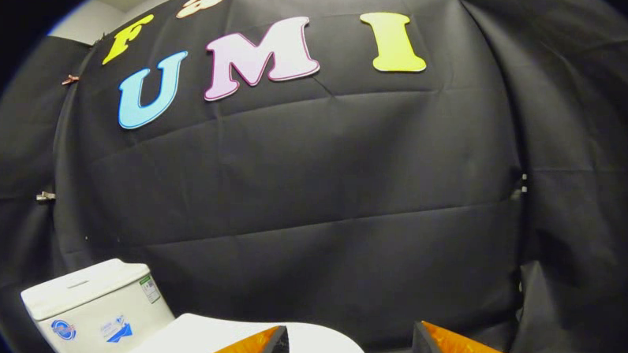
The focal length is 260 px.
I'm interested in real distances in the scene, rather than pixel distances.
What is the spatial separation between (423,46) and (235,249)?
906 mm

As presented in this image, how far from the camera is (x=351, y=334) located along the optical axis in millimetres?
628

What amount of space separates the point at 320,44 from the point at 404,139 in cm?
42.8

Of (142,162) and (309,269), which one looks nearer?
(309,269)

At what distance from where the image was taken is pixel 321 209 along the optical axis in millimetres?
673

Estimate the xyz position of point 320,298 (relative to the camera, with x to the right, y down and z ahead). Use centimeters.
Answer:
(1.0, 38.7, 64.8)

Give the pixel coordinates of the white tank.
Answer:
(96, 313)

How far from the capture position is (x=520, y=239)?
1.948 feet

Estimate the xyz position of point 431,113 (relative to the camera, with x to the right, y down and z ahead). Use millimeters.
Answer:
(319, -215, 657)

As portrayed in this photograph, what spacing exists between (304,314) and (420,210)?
1.572 feet

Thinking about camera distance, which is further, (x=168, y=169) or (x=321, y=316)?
(x=168, y=169)

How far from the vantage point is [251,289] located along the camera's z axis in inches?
26.49

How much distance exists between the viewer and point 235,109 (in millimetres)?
729

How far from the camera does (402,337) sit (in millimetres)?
610

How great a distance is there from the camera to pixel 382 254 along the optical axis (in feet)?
2.107

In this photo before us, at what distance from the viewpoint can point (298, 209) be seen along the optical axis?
0.679 m

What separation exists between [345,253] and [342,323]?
0.255 meters

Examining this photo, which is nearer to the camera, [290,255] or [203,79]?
[290,255]
